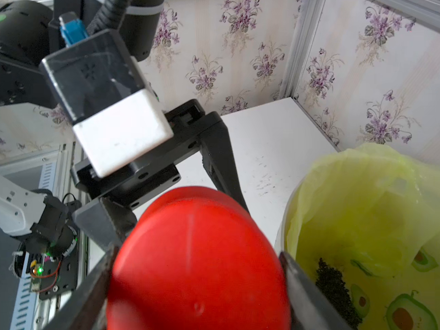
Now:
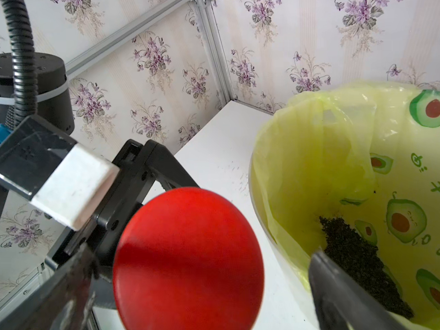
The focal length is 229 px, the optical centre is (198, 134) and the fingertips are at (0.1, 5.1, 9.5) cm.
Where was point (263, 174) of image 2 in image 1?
[304, 205]
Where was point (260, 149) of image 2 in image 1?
[313, 179]
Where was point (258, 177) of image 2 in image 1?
[298, 206]
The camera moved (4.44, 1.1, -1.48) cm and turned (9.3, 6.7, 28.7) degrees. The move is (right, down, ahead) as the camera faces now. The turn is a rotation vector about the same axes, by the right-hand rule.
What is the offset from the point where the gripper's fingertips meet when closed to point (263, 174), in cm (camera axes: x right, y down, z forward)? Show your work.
In image 1: (304, 205)
Lens distortion: small
With the camera's turn undone = (304, 205) rotated by (-9.3, -6.7, -28.7) degrees = (307, 187)
Parallax in x = 307 − 263 = 44 px
Pixels from centre = 307 − 198 = 109 px
Depth = (focal length × move right − pixels from centre × move ahead) / parallax = (229 × 4.44 − 109 × (-1.48)) / 44 = (1016.76 − (-161.32)) / 44 = 1178.08 / 44 = 26.8 cm
Right of the camera ≈ 7.7 cm
Down from the camera ≈ 4.5 cm
From the fingertips = (right, down, depth) − fingertips = (7.7, 4.5, 26.8) − (0.1, 5.1, 9.5) = (7.6, -0.6, 17.3) cm
Between the fingers? no
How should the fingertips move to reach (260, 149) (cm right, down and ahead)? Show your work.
In image 1: (313, 179)
Lens distortion: small
With the camera's turn undone = (313, 179) rotated by (-9.3, -6.7, -28.7) degrees = (300, 160)
Parallax in x = 300 − 260 = 40 px
Pixels from centre = 300 − 198 = 102 px
Depth = (focal length × move right − pixels from centre × move ahead) / parallax = (229 × 4.44 − 102 × (-1.48)) / 40 = (1016.76 − (-150.96)) / 40 = 1167.72 / 40 = 29.2 cm
Right of the camera = (x − centre x) × depth / focal length = (260 − 198) × 29.2 / 229 = 7.9 cm
Down from the camera = (y − centre y) × depth / focal length = (149 − 134) × 29.2 / 229 = 1.9 cm
From the fingertips = (right, down, depth) − fingertips = (7.9, 1.9, 29.2) − (0.1, 5.1, 9.5) = (7.8, -3.2, 19.7) cm
Between the fingers? no
